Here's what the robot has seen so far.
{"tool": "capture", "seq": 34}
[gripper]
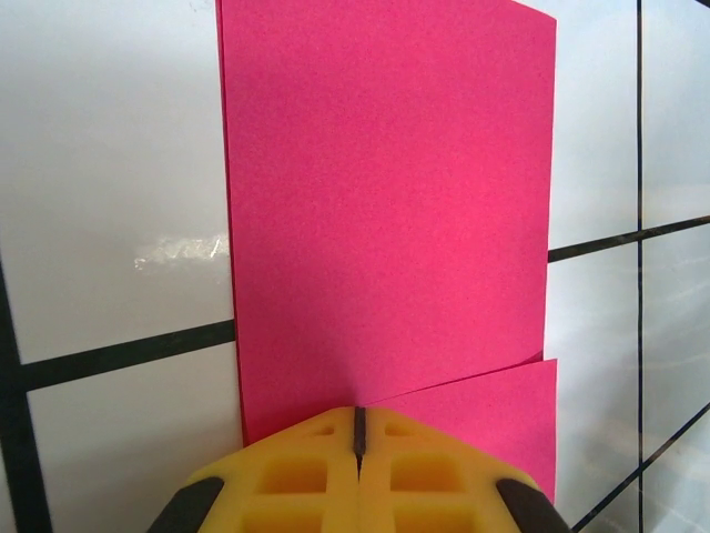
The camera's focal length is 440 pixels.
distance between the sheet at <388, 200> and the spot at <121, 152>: 0.053 metres
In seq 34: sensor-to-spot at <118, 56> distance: 0.066 metres
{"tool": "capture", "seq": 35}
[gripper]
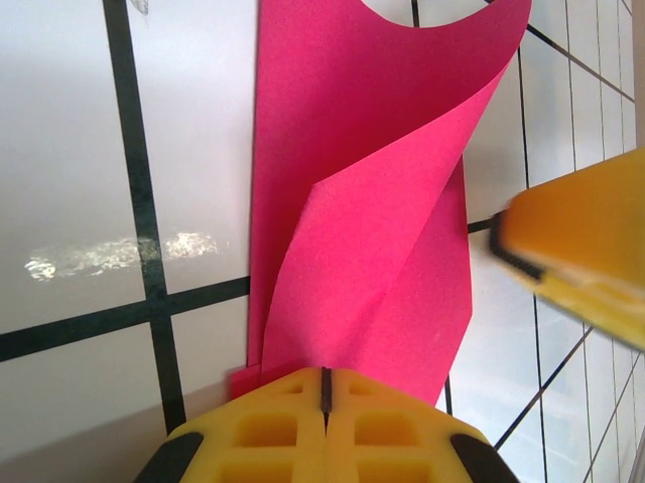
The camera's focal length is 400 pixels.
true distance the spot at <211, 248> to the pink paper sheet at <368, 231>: 0.039 metres
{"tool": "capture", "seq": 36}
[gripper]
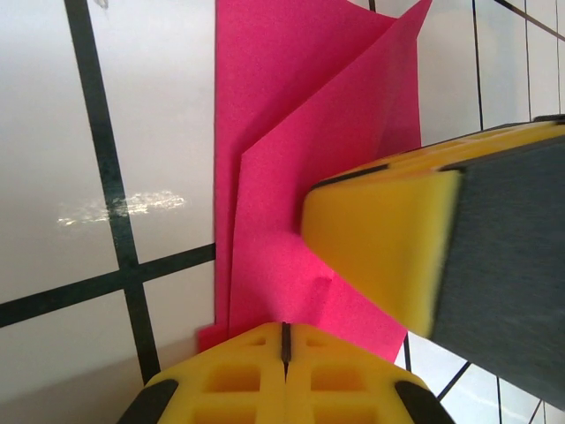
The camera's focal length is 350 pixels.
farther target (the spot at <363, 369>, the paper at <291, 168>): the paper at <291, 168>
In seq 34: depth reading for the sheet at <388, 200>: 0.098 metres
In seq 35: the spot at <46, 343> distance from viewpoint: 0.061 metres
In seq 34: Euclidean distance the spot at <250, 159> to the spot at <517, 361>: 0.096 metres
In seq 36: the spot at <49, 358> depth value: 0.062 metres
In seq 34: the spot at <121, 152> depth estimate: 0.067 metres
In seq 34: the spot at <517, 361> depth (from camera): 0.129 metres
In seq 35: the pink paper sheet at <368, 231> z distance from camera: 0.099 metres
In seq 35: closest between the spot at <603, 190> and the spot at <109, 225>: the spot at <109, 225>
